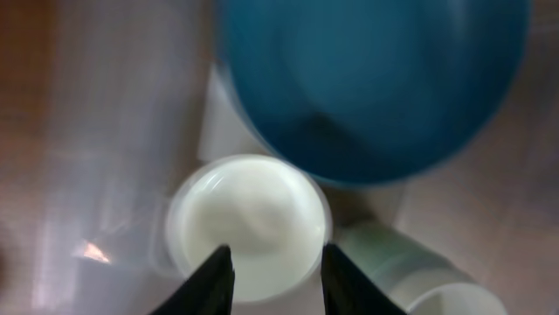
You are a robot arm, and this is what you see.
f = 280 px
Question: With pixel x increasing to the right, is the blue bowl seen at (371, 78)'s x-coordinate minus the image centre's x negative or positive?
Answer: positive

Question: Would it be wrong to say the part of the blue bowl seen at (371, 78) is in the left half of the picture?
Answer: yes

